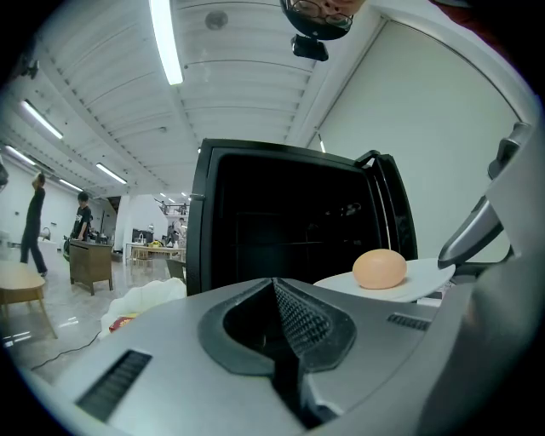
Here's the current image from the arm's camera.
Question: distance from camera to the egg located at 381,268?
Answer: approximately 4.9 inches

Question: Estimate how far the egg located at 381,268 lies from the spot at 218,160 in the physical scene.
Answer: approximately 11.6 inches

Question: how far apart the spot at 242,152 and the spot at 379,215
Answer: approximately 12.7 inches

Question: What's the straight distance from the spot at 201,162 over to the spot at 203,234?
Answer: approximately 5.0 inches

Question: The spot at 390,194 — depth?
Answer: approximately 8.7 inches

